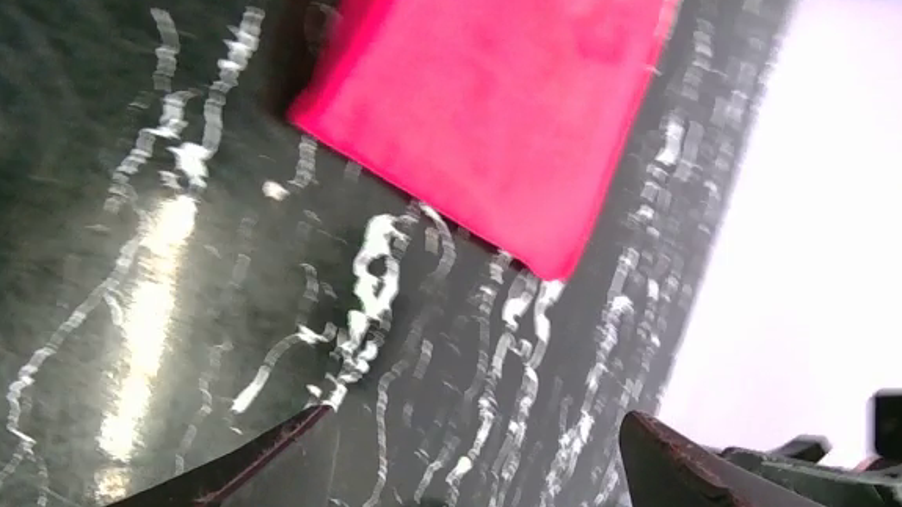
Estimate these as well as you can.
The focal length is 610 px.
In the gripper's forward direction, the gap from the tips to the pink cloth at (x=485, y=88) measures 15.7cm.
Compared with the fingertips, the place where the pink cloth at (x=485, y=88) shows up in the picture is higher.
